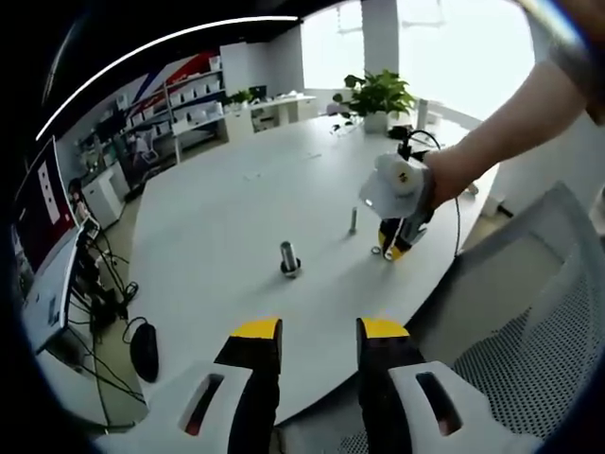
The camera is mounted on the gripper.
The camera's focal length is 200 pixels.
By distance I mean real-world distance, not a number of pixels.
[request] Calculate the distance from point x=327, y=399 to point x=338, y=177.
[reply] roughly 53.6 cm
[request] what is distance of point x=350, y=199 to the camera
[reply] Point x=350, y=199 sits about 48.4 cm away.
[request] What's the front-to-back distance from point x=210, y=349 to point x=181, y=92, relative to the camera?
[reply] Point x=181, y=92 is farther by 281.4 cm.
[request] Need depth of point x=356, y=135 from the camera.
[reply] Estimated at 89.2 cm.
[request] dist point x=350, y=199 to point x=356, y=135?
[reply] Looks like 57.4 cm.
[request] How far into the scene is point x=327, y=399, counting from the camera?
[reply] Roughly 18.8 cm from the viewpoint.
